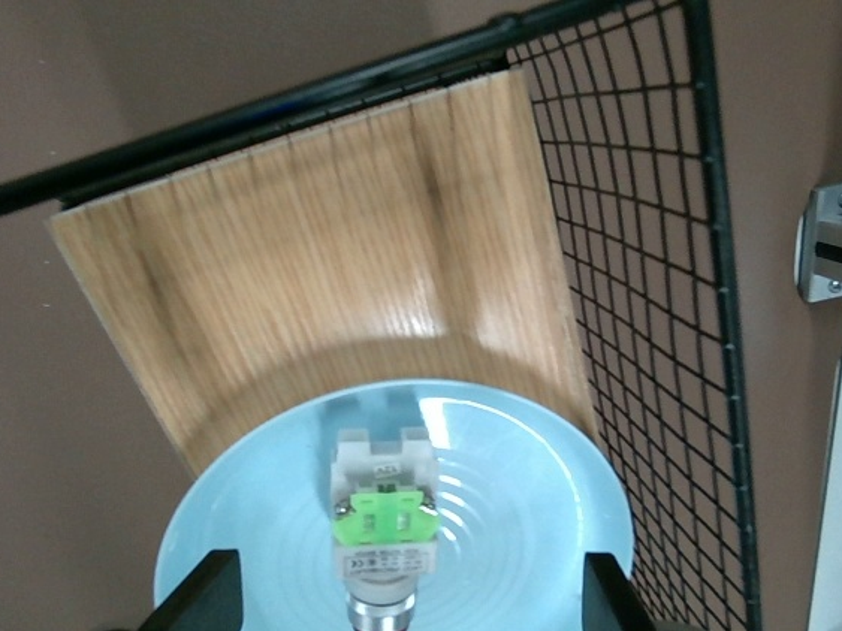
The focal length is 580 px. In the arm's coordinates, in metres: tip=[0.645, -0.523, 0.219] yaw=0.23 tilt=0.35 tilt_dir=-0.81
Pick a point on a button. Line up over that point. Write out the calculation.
Button: pixel (386, 522)
Going straight down, the gripper lands at: (402, 526)
Offset right in the image ≈ -0.005 m
Offset up in the image ≈ 0.001 m
Image right, in the arm's axes = (cos(yaw), sin(yaw)) = (cos(0.23), sin(0.23)) = (0.974, 0.228)
Image up, in the arm's axes = (-sin(yaw), cos(yaw)) = (-0.228, 0.974)
Move = offset right * image right + offset up * image up = -0.005 * (0.974, 0.228) + 0.001 * (-0.228, 0.974) = (-0.005, 0.000) m
New position = tip + move = (0.645, -0.523) + (-0.005, 0.000) = (0.640, -0.523) m
Distance to move = sqrt((-0.005)^2 + 0.000^2) = 0.005 m
Lined up already (within 0.02 m)? 0.005 < 0.02, so yes
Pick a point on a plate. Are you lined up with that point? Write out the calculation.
Plate: pixel (542, 494)
Going straight down, the gripper lands at: (402, 526)
Offset right in the image ≈ 0.059 m
Offset up in the image ≈ -0.017 m (as if seen from straight overhead; perspective puts the point's pixel above the landing spot)
Image right, in the arm's axes = (cos(yaw), sin(yaw)) = (cos(0.23), sin(0.23)) = (0.974, 0.228)
Image up, in the arm's axes = (-sin(yaw), cos(yaw)) = (-0.228, 0.974)
Move = offset right * image right + offset up * image up = 0.059 * (0.974, 0.228) + (-0.017) * (-0.228, 0.974) = (0.061, -0.003) m
New position = tip + move = (0.645, -0.523) + (0.061, -0.003) = (0.706, -0.526) m
Distance to move = sqrt(0.061^2 + (-0.003)^2) = 0.061 m
Lined up (within 0.02 m)? 0.061 >= 0.02, so no
